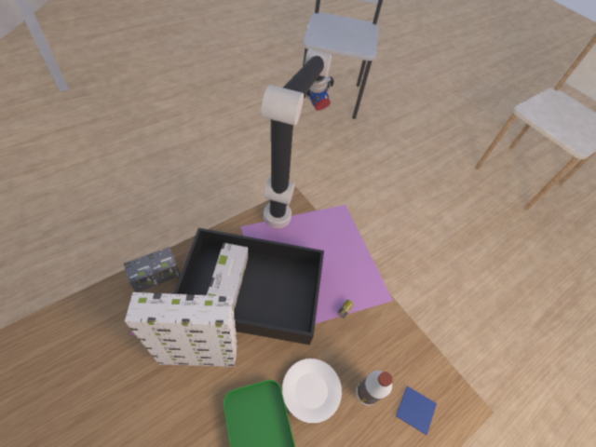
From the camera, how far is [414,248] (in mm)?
1972

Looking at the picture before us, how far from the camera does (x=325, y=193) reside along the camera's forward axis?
2129 mm

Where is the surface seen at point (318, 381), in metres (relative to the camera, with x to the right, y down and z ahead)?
(0.052, 0.406, 0.952)

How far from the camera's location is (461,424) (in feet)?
3.056

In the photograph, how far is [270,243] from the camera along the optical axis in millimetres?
1093

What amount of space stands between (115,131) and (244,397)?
6.285 ft

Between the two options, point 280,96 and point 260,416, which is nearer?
point 280,96

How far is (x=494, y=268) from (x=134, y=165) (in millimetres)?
2054

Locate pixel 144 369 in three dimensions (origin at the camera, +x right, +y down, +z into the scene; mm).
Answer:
(-385, 367, 930)

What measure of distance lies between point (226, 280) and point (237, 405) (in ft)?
1.020

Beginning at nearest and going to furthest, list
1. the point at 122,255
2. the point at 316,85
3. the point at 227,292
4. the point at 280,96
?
the point at 280,96
the point at 227,292
the point at 316,85
the point at 122,255

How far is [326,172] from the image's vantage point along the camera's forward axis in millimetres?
2222

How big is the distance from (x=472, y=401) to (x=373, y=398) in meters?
0.304

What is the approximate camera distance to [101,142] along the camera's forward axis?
7.140ft

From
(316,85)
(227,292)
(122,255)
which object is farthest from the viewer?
(122,255)

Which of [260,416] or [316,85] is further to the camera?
[316,85]

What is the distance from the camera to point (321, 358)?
3.244 feet

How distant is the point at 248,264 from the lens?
112.5 centimetres

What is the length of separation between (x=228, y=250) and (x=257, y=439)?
481 mm

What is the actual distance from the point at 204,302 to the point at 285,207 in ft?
1.673

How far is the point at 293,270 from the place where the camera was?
3.700 ft

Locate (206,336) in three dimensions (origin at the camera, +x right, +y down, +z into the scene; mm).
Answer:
(-188, 232, 758)
